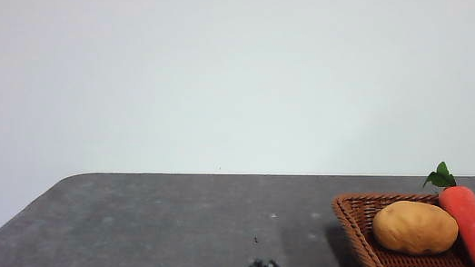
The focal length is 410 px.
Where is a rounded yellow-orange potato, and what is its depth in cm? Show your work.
Location: (411, 227)
Endpoints: (411, 253), (419, 203)
Size in the image = √((419 - 411)² + (253 - 203)²) = 51 px
Real size ≈ 5.9 cm
Distance from the camera = focal length · real size / size in the image = 410 · 5.9 / 51 = 47.4 cm
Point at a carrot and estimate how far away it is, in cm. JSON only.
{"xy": [458, 200], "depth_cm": 49.5}
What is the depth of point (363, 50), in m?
0.74
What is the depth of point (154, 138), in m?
0.76
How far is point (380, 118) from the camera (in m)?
0.78
